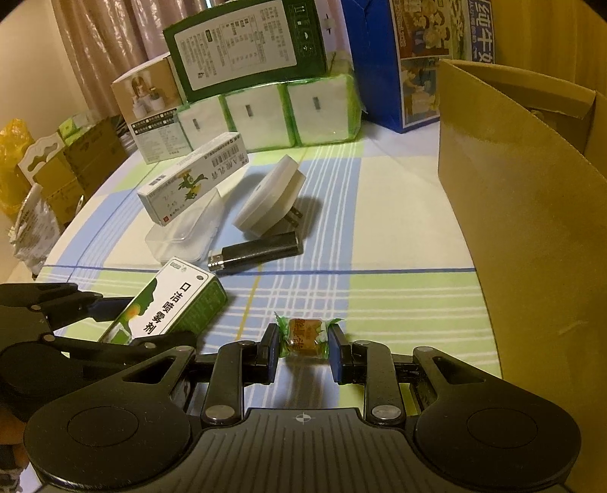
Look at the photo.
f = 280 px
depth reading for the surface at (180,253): 10.0in
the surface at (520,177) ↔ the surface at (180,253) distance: 10.6in
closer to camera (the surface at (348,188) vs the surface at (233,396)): The surface at (233,396)
